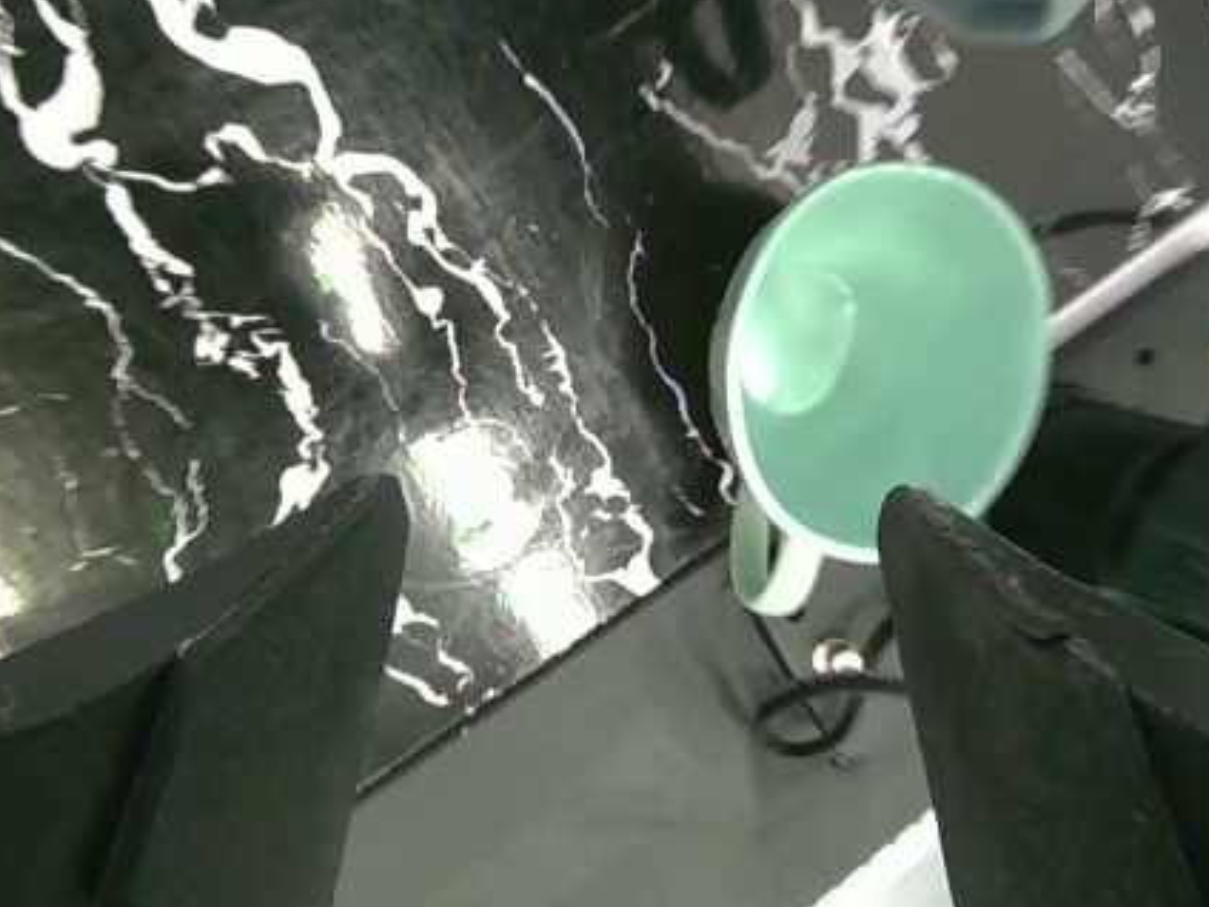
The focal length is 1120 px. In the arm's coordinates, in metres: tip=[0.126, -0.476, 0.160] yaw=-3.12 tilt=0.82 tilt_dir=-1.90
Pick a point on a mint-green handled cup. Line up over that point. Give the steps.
Mint-green handled cup: at (885, 337)
Going straight down, the gripper lands at: (446, 387)
Offset right in the image ≈ 0.121 m
Offset up in the image ≈ 0.012 m
Image right, in the arm's axes = (cos(yaw), sin(yaw)) = (cos(-3.12), sin(-3.12)) = (-1.000, -0.022)
Image up, in the arm's axes = (-sin(yaw), cos(yaw)) = (0.022, -1.000)
Move = offset right × image right + offset up × image up = 0.121 × (-1.000, -0.022) + 0.012 × (0.022, -1.000) = (-0.121, -0.015) m
Goal = tip + move = (0.126, -0.476) + (-0.121, -0.015) = (0.005, -0.491) m
Distance to move = √((-0.121)² + (-0.015)²) = 0.122 m
Lined up to begin with (within 0.02 m)? 0.122 ≥ 0.02, so no
